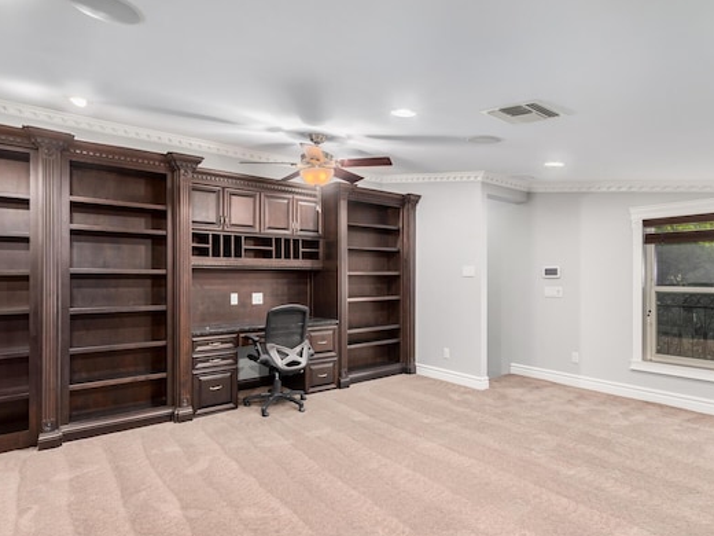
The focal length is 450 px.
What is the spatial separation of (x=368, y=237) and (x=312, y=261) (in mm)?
1011

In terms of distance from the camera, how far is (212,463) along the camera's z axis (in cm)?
298

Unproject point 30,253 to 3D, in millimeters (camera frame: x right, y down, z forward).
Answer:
(-2414, -105, 3190)

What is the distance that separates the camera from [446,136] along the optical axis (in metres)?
3.81

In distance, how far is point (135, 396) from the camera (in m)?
3.94

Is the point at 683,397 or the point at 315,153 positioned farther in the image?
the point at 683,397

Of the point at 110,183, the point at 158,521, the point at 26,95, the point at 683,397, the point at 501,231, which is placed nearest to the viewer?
the point at 158,521

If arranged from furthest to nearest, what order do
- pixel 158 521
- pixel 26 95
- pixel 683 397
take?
pixel 683 397, pixel 26 95, pixel 158 521

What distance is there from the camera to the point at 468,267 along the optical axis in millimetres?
5280

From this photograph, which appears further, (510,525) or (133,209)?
(133,209)

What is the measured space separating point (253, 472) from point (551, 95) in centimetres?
304

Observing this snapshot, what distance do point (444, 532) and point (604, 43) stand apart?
2.50 metres

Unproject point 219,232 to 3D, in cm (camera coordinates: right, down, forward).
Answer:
(-136, -34, 433)

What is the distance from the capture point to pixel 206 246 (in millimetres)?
4268

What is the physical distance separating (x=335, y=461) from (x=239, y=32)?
268 centimetres

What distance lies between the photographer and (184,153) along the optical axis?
422 centimetres

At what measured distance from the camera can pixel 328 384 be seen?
16.2 ft

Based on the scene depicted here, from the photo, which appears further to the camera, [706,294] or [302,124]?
[706,294]

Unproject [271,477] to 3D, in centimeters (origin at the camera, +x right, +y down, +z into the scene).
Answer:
(-55, 134, 280)

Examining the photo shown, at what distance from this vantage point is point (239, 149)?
4.45 m

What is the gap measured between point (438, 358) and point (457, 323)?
0.52 metres

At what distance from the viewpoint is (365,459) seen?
10.2 ft

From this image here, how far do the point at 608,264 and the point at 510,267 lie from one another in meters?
1.12
